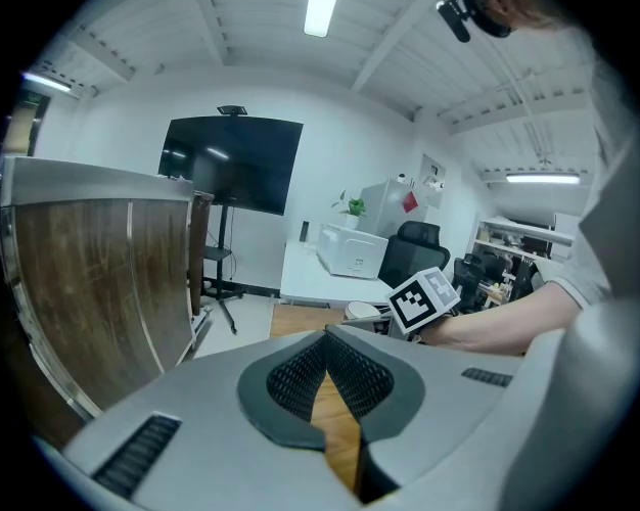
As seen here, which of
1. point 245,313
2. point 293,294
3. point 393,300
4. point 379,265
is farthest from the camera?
point 245,313

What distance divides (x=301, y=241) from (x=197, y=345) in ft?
4.302

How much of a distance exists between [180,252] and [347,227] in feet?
3.040

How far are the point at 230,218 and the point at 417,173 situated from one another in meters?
2.211

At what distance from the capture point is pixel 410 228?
108.8cm

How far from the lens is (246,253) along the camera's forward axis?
5.239ft

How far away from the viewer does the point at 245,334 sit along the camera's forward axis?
1177 mm

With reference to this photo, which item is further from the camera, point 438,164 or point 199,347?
point 438,164

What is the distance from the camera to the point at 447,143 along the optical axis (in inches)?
58.84

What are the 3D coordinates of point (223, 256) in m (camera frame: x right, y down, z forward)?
(-0.751, 0.006, 1.090)

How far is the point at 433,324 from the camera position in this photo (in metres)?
0.175

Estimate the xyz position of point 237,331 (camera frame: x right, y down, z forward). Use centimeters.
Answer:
(-71.6, 66.5, 117.8)

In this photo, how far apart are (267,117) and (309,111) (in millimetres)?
462

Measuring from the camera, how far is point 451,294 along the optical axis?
0.179 meters

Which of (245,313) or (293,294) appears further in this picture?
(245,313)

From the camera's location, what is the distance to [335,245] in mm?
788

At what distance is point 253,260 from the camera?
5.326 ft

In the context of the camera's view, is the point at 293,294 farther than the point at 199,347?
No

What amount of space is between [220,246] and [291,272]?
0.890 meters

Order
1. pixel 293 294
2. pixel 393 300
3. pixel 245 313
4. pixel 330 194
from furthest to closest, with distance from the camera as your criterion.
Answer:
pixel 330 194
pixel 245 313
pixel 293 294
pixel 393 300

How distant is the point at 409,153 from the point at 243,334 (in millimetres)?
2773

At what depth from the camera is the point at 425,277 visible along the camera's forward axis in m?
0.184

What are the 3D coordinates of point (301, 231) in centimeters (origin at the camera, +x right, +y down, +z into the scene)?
(-20.3, -25.7, 162.7)
